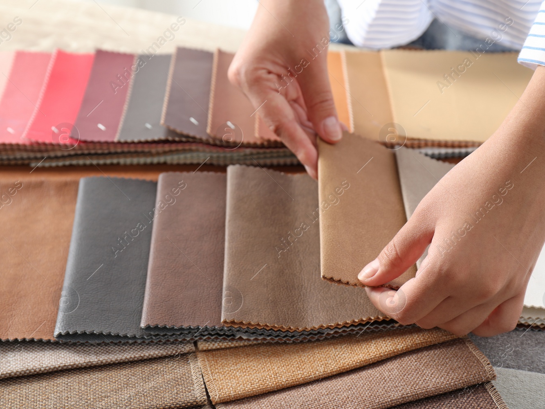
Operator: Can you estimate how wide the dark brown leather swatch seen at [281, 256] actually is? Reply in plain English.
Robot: I'd estimate 113 millimetres.
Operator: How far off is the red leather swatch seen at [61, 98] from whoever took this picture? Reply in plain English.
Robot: 439 millimetres from the camera.
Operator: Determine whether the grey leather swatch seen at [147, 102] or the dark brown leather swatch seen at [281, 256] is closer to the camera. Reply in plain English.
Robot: Closer: the dark brown leather swatch
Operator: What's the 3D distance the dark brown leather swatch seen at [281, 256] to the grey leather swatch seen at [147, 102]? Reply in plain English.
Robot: It comes to 170 millimetres.
